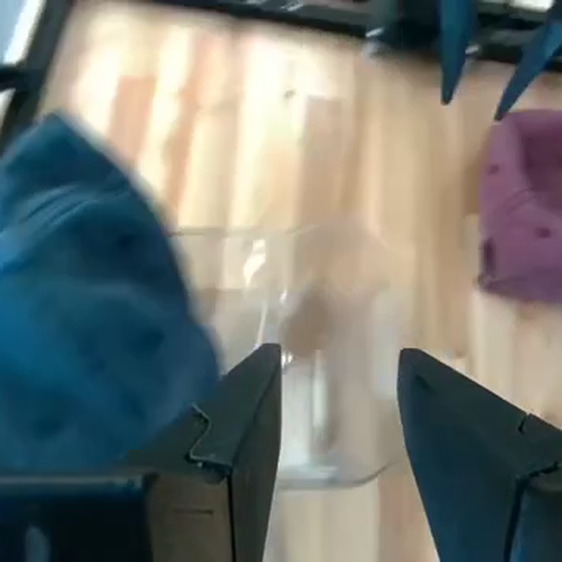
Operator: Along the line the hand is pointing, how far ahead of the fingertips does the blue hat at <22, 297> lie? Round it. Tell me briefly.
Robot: 10 cm or so.
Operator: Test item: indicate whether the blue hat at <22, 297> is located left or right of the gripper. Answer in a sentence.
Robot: It's left for the blue hat at <22, 297>.
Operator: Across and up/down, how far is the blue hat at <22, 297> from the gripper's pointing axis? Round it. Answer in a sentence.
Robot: You'd move 13 cm to the left and 2 cm down.
